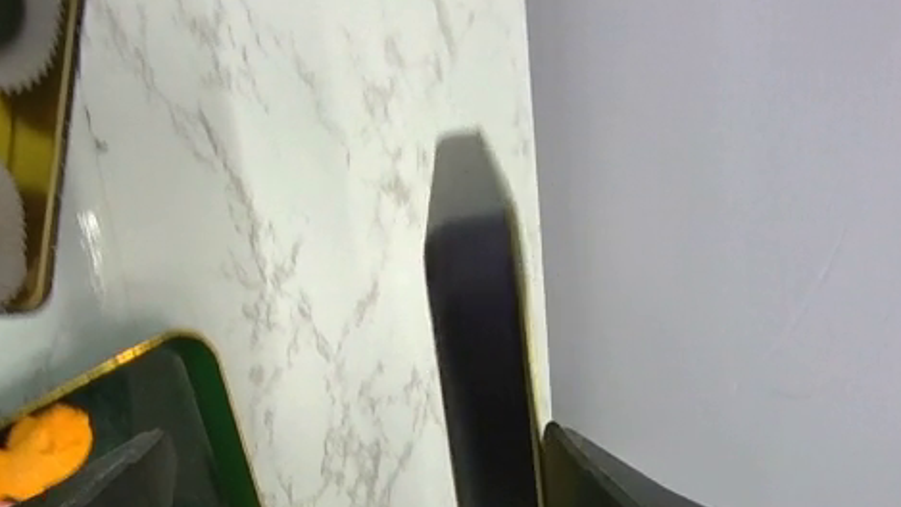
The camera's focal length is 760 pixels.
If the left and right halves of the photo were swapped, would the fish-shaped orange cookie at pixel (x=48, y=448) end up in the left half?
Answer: No.
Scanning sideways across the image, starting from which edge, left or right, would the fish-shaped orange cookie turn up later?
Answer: Right.
